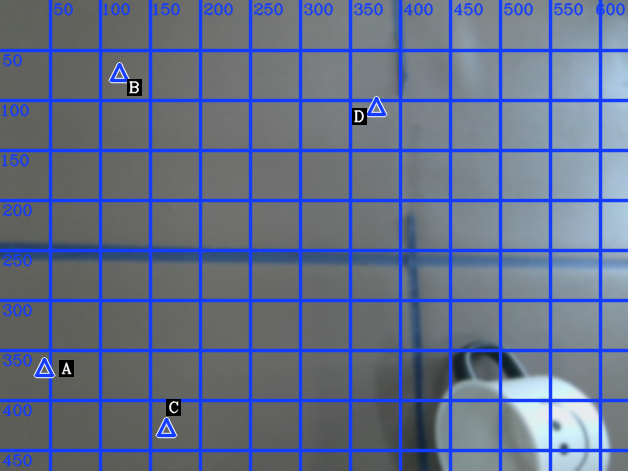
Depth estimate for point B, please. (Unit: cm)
roughly 29.4 centimeters
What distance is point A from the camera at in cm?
roughly 25.1 centimeters
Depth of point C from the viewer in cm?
roughly 27.5 centimeters
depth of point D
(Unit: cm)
roughly 38.9 centimeters
